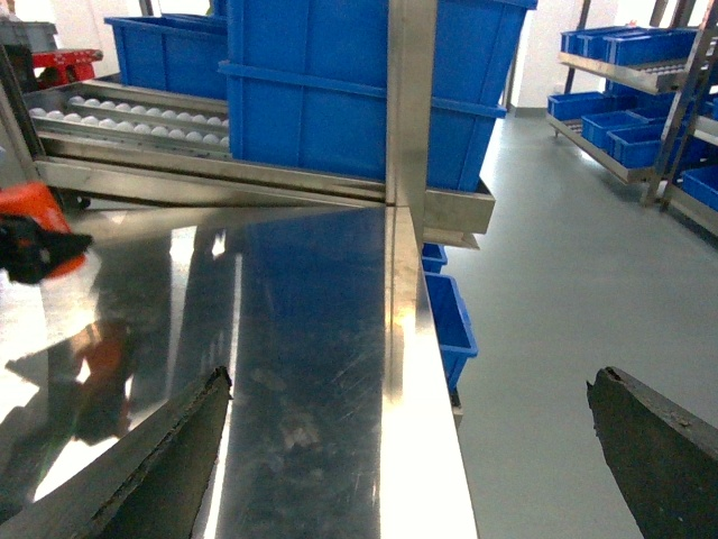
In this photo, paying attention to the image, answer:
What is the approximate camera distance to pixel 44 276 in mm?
379

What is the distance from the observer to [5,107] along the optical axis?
66.5 cm

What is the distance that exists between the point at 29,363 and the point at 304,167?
1.726 ft

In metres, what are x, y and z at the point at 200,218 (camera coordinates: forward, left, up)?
(0.700, 0.260, 0.094)

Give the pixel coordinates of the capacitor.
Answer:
[28, 207]

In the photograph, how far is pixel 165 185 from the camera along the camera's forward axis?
73.9 centimetres

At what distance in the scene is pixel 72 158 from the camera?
0.757 metres

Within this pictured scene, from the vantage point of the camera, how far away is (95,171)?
28.50 inches

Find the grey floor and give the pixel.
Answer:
[561,292]

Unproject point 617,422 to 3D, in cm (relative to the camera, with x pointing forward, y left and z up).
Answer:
(9.1, -5.1, -3.0)

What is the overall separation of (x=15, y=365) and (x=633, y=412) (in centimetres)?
48.7

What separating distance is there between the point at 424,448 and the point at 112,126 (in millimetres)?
956

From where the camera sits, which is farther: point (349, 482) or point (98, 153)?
point (98, 153)

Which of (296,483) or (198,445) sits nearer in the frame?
(198,445)

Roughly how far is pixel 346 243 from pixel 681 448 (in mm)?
564

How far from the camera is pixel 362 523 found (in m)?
0.278

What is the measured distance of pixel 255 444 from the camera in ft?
1.084

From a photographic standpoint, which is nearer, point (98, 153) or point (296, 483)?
point (296, 483)

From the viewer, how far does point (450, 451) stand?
1.064 feet
